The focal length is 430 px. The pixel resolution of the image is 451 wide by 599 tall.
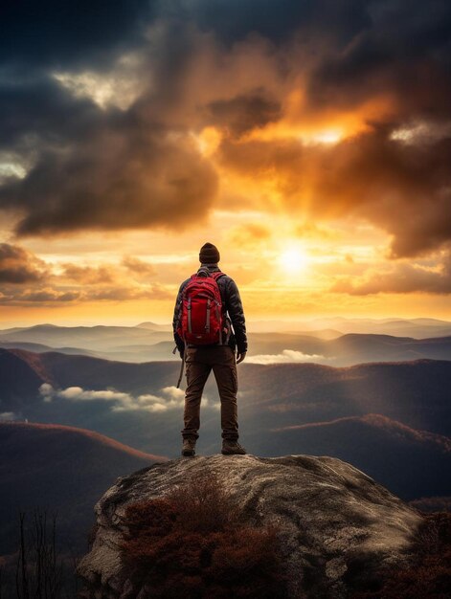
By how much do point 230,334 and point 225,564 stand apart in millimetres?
4087

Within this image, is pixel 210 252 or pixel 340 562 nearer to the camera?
pixel 340 562

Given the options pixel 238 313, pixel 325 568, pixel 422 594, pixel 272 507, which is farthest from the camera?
pixel 238 313

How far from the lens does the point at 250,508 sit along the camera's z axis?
6.00 meters

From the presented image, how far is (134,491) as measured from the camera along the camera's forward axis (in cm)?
783

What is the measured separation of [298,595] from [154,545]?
1741 millimetres

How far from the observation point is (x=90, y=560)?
666cm

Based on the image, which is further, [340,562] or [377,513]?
[377,513]

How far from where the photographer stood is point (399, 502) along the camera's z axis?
7770 millimetres

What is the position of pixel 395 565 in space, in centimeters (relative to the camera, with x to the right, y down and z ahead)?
(183, 285, 459)

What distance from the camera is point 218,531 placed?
17.7 feet

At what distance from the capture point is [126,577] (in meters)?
5.62

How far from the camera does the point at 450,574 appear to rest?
13.8 feet

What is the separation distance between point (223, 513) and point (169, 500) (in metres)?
0.93

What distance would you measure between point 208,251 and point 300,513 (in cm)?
486

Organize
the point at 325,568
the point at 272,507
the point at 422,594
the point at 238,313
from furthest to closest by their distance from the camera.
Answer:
the point at 238,313
the point at 272,507
the point at 325,568
the point at 422,594

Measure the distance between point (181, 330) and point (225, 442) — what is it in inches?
92.1

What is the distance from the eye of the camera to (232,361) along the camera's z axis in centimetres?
812

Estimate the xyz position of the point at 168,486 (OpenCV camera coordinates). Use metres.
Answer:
(-0.99, 3.22, 7.37)

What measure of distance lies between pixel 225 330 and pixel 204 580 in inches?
163

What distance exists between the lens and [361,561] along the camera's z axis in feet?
15.3

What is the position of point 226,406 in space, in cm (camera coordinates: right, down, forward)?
(2, 203, 813)

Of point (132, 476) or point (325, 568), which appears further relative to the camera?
point (132, 476)
